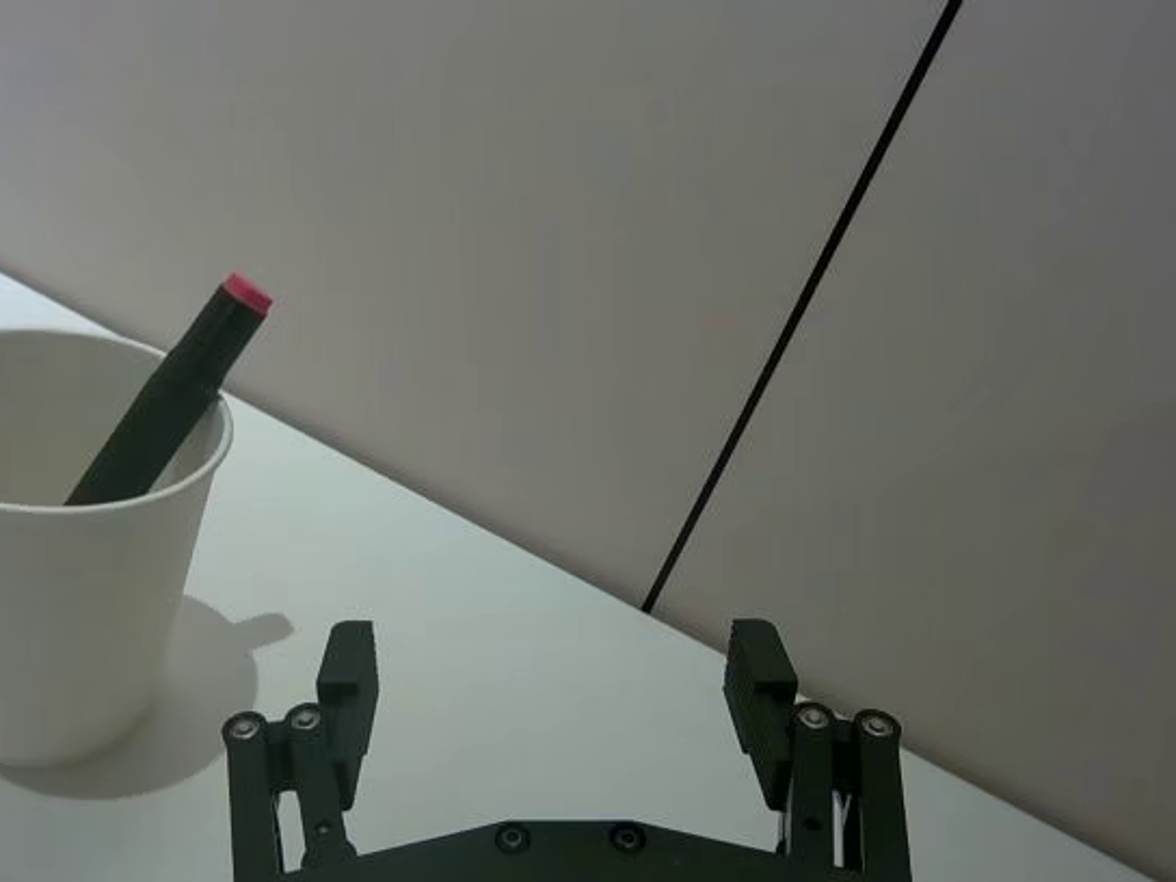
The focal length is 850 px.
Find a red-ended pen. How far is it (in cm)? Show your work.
Pixel: (180, 390)
Endpoints: (145, 383), (198, 420)
Apparent size = sqrt((198 - 145)^2 + (420 - 383)^2) = 65 px
Real size: about 1.7 cm
Distance = focal length * real size / apparent size = 850 * 1.7 / 65 = 22.2 cm
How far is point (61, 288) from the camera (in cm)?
47.9
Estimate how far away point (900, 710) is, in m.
0.39
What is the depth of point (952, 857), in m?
0.34
